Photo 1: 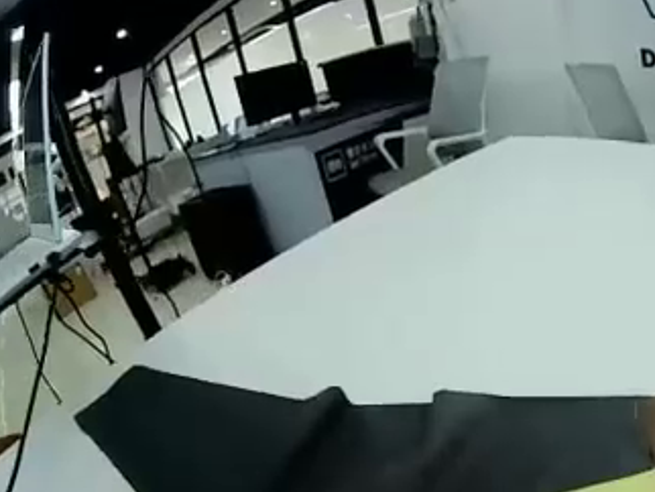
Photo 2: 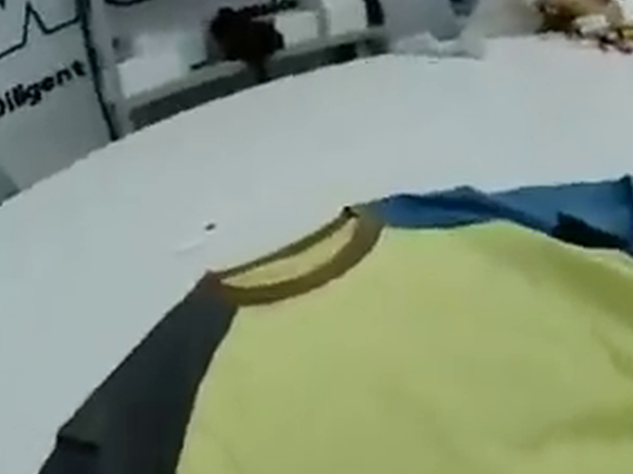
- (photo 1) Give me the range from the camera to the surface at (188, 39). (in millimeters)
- ~5231 millimetres
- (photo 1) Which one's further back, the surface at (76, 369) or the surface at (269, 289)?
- the surface at (76, 369)
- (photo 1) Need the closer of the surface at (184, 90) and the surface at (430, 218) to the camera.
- the surface at (430, 218)
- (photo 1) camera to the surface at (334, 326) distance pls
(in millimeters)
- ~346 millimetres
